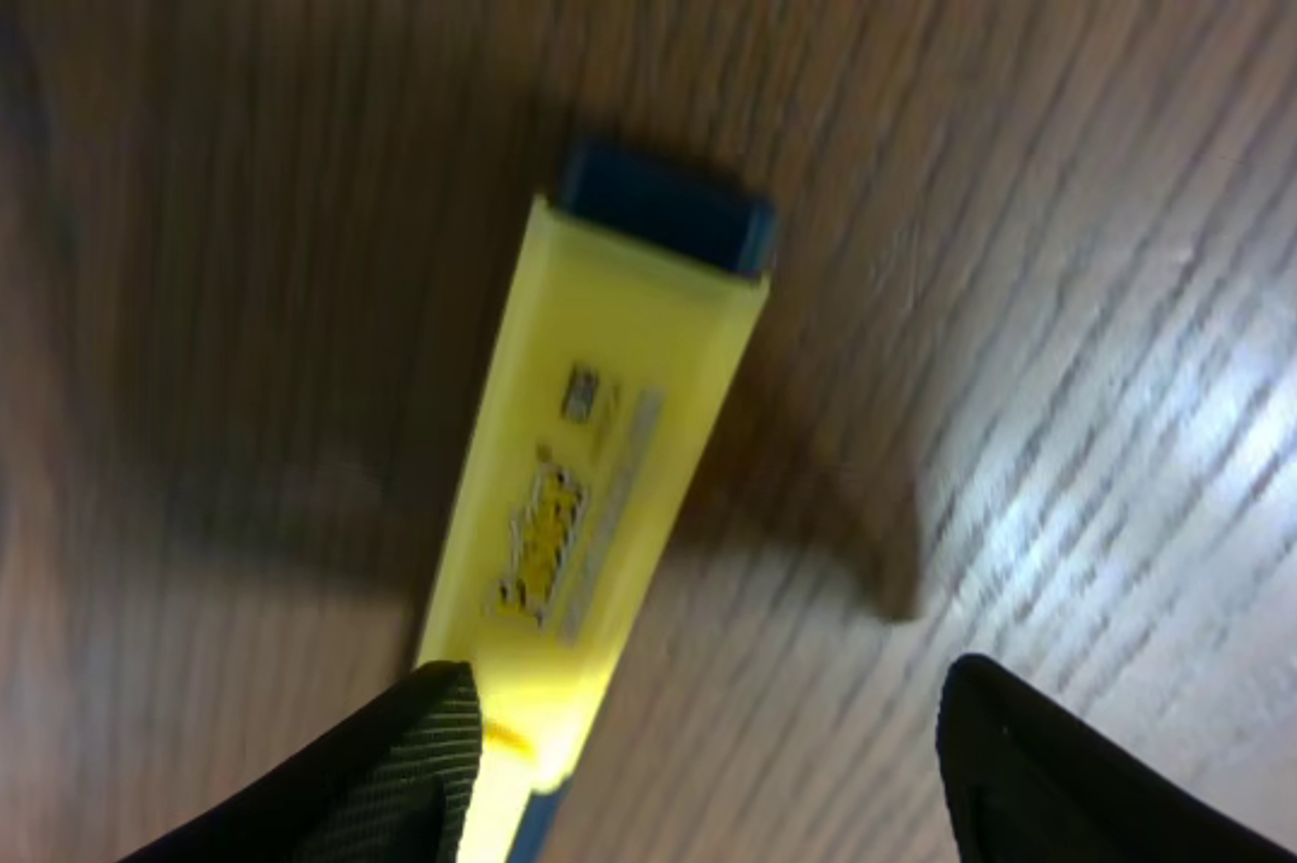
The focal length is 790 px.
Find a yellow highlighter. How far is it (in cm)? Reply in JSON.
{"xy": [642, 280], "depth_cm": 7.7}
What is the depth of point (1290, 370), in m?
0.09
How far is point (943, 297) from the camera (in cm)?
9.1
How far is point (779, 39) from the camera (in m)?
0.08
